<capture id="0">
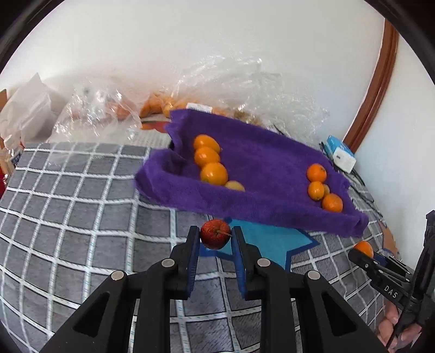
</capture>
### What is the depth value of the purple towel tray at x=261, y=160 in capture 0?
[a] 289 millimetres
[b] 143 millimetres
a

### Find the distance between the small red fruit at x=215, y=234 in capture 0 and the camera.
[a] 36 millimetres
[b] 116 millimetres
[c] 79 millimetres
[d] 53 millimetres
b

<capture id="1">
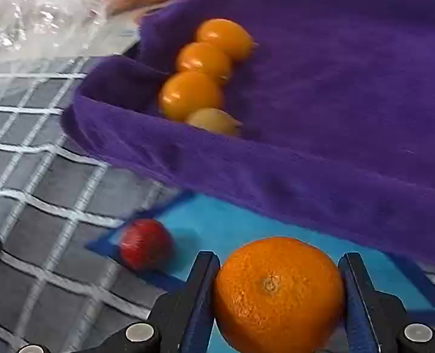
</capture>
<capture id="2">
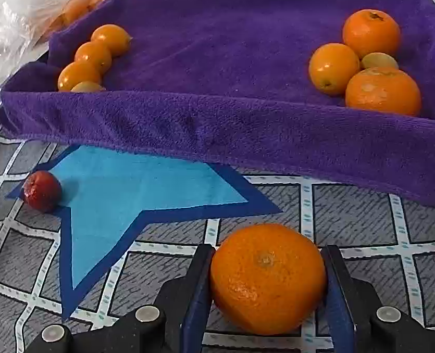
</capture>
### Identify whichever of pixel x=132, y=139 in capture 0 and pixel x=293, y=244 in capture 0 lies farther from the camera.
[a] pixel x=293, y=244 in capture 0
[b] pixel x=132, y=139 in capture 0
b

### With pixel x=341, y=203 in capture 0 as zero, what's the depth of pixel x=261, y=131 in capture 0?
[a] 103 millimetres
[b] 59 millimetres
a

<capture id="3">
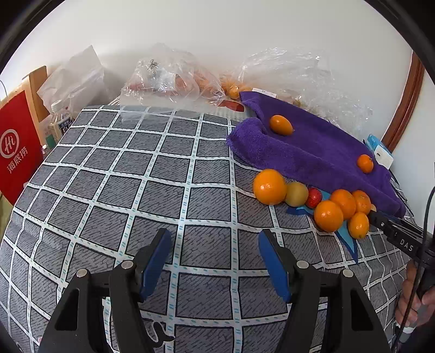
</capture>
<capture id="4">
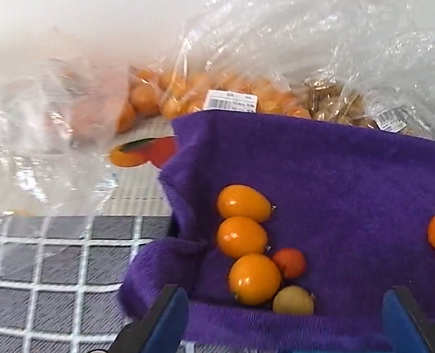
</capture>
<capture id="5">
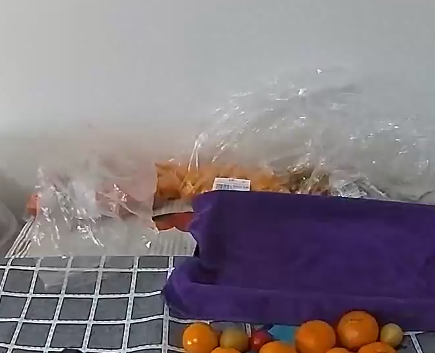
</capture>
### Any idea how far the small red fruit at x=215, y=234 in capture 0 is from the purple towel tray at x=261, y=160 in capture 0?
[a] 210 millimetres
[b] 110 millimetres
a

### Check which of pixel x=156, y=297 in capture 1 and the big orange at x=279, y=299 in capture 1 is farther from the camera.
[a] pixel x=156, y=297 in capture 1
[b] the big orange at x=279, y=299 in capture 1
a

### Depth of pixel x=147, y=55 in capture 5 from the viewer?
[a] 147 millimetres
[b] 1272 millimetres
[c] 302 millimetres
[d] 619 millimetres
d

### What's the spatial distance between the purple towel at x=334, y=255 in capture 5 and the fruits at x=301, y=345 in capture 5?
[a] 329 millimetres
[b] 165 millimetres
b

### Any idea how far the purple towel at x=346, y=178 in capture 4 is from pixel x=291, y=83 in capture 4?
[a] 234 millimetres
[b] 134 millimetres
b

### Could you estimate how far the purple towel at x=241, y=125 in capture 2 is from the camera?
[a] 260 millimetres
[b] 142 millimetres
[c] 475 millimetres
b

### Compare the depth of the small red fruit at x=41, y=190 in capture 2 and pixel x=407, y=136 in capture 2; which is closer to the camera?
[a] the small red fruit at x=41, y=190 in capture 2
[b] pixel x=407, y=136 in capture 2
b

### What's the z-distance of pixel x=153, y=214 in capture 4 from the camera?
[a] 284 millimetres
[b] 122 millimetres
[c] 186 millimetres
a

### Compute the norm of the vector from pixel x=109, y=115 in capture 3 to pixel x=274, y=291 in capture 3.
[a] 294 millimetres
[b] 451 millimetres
a

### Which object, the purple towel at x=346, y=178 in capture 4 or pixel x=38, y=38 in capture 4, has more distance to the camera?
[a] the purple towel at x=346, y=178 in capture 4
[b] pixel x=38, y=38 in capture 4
b

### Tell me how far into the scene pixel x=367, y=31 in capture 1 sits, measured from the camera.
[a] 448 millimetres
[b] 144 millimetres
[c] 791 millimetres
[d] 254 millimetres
d

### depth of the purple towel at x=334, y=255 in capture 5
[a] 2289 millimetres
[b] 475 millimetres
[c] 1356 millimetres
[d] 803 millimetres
b

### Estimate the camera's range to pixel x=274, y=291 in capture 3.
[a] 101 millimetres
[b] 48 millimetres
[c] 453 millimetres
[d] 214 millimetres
a

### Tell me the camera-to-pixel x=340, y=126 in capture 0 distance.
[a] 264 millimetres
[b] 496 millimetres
b

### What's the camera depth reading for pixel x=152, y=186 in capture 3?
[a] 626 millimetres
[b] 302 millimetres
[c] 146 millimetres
c

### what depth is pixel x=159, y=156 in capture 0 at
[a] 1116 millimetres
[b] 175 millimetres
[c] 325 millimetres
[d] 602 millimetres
b

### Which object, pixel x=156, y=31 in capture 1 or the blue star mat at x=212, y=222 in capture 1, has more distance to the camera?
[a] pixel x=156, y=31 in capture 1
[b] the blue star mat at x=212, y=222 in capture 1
a

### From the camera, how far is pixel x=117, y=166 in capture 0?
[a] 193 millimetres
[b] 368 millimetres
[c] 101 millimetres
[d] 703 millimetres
a

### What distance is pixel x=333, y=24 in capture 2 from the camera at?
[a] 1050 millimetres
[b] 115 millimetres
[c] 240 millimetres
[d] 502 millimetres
c

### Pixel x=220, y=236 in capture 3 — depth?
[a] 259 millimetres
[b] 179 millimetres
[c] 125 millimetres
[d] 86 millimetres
c

